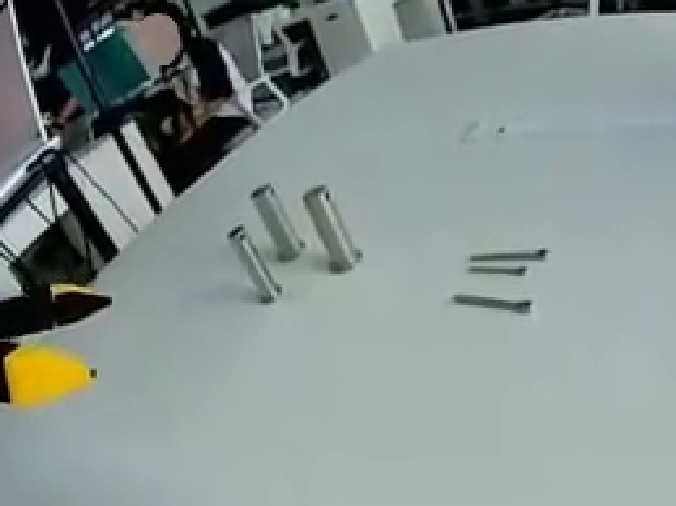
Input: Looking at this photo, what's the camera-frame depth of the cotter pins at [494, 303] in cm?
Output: 32.0
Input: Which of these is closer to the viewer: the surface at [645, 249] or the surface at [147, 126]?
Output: surface at [645, 249]
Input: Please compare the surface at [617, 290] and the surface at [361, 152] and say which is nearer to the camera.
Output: surface at [617, 290]
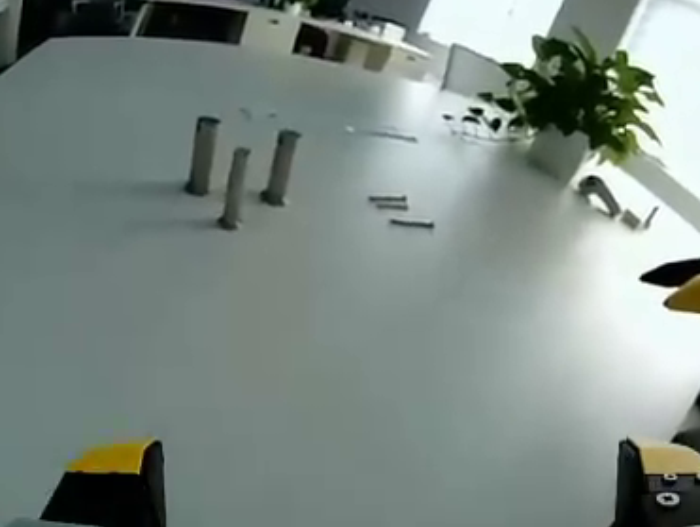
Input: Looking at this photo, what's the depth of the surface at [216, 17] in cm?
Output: 407.1
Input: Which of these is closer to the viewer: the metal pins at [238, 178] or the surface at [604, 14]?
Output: metal pins at [238, 178]
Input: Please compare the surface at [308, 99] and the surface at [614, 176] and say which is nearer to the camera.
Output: surface at [308, 99]
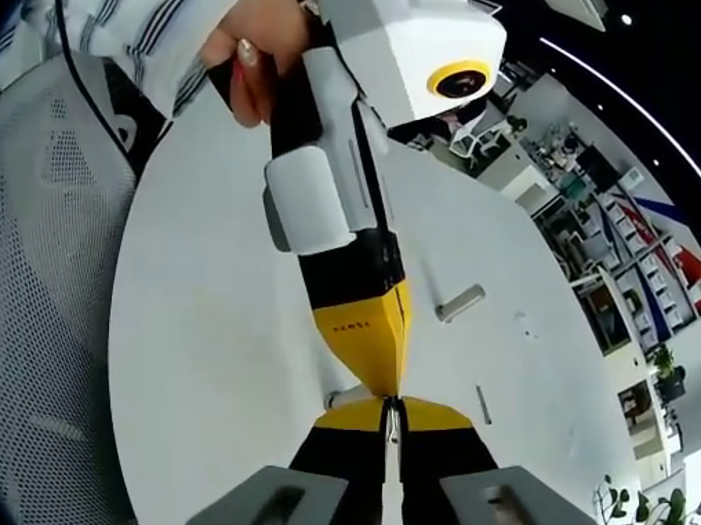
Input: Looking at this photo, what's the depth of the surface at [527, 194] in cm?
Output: 338.9
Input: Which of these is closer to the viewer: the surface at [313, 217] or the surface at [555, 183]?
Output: surface at [313, 217]
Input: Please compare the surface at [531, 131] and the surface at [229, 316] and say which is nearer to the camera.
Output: surface at [229, 316]
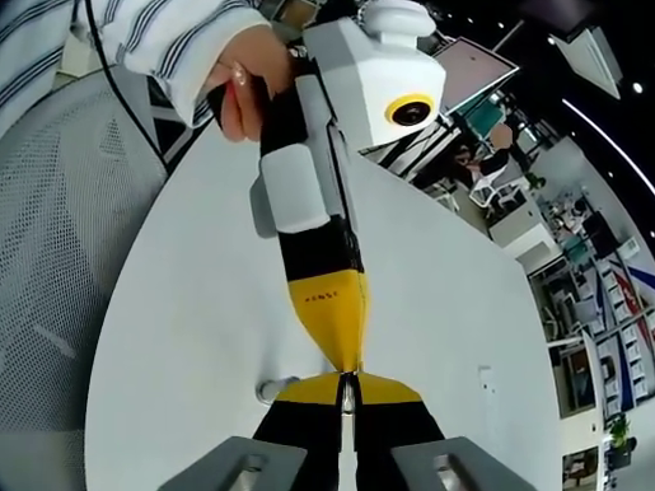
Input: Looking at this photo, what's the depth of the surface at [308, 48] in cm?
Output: 10.5
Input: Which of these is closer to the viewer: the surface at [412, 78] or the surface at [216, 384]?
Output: surface at [412, 78]
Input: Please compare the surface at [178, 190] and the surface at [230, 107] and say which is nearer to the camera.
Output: surface at [230, 107]
